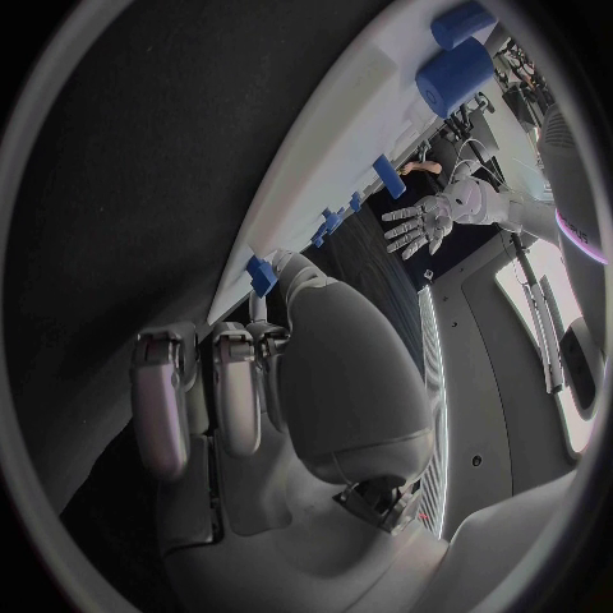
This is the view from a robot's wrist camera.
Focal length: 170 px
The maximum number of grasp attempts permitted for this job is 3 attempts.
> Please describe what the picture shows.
The picture is a wide-angle view past large grey robotic fingers toward a white surface holding several blue objects, with another robotic hand with spread fingers in the background.
> The surface at (413, 284) is further than the peg at pixel (261, 272) by how much? Use cm. No need to be exact. Digits only.
253
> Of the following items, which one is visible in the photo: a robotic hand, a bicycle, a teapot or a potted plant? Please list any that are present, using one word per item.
Hand
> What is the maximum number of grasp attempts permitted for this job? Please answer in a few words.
3 attempts
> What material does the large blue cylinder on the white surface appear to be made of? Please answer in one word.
Plastic
